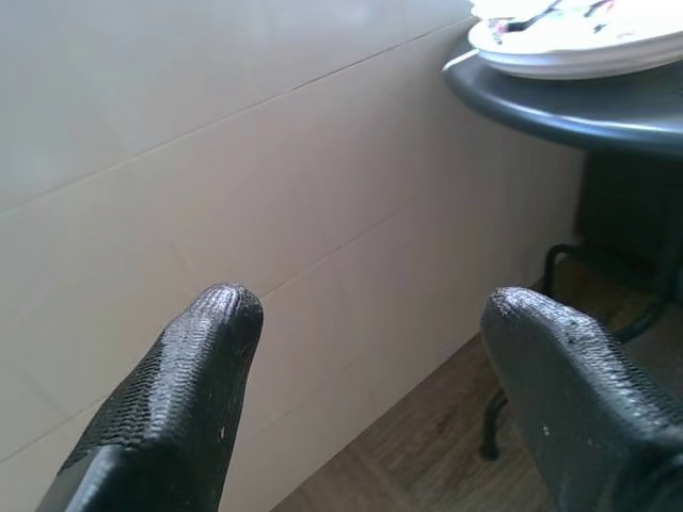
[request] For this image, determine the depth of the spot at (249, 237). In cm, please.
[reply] 55.2 cm
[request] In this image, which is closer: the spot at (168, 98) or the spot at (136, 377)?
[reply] the spot at (136, 377)
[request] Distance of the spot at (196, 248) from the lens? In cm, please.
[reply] 51.6 cm
